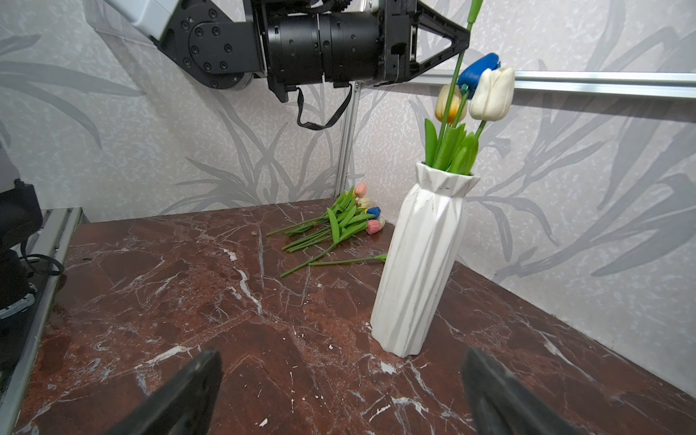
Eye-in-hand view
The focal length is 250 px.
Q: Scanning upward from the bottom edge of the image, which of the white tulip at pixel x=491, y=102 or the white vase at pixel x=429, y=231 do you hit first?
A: the white vase
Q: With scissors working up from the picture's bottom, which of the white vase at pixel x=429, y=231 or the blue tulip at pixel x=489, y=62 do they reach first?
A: the white vase
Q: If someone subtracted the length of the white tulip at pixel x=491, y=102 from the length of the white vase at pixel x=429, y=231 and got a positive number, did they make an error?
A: no
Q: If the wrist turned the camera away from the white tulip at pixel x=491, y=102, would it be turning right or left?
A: left
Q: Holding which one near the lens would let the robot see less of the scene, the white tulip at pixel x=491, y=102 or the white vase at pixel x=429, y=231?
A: the white vase
